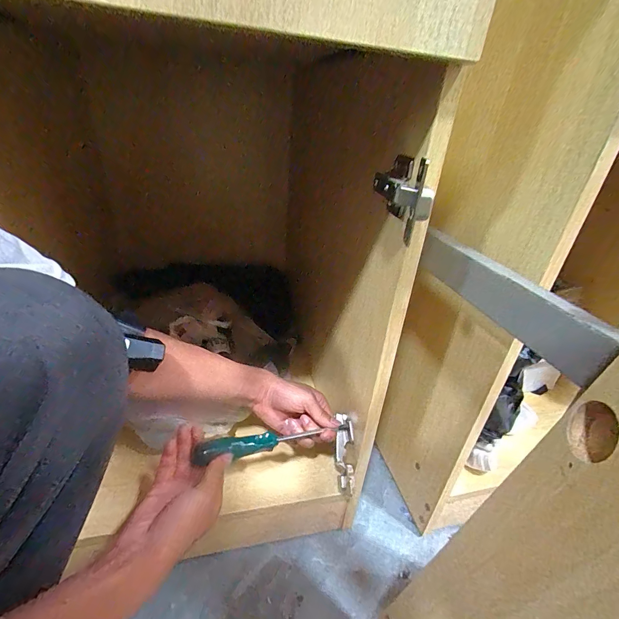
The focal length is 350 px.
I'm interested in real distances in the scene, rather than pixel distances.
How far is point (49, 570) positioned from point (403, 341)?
494 millimetres

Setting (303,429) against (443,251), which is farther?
(303,429)

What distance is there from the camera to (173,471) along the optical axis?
37.8cm

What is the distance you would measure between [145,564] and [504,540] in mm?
279

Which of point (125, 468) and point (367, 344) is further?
point (125, 468)

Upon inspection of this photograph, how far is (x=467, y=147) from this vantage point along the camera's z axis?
0.396m

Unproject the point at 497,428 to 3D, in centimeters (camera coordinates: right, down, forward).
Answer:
(27.8, 17.7, 51.2)

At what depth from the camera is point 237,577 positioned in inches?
18.24

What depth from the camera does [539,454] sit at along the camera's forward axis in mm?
229

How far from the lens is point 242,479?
47.9 cm

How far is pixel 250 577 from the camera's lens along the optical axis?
1.527ft

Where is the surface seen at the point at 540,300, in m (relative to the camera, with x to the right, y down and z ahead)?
(0.171, -0.007, 0.257)

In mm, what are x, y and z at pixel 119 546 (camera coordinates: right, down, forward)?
(-162, 202, 295)

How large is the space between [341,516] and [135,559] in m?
0.307

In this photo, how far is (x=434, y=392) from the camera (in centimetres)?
49.4

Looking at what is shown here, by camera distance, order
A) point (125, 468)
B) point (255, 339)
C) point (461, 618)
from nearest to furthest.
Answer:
point (461, 618) → point (125, 468) → point (255, 339)

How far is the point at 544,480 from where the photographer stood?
218mm

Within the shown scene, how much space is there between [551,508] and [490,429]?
33.3cm

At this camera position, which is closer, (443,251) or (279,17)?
(279,17)

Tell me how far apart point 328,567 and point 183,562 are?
0.200m

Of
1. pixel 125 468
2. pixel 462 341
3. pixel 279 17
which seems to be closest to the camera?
pixel 279 17

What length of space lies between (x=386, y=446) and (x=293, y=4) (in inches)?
24.63

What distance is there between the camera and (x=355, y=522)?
547mm
